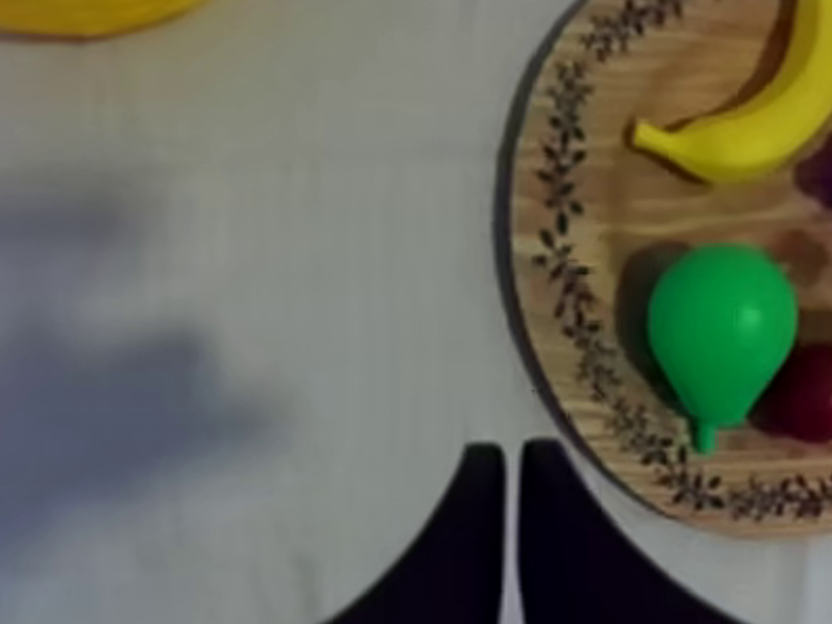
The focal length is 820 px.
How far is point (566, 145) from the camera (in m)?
0.365
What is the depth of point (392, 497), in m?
0.355
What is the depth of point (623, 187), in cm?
37.9
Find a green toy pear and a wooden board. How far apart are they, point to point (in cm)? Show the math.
Green toy pear: at (724, 306), depth ≈ 33.7 cm
Wooden board: at (665, 47), depth ≈ 37.9 cm
Offset in the image plane ≈ 13.0 cm
Depth offset = 37.9 - 33.7 = 4.2 cm
Straight-line distance = √(offset in the image plane² + depth offset²) = √(13.0² + 4.2²) = 13.7 cm
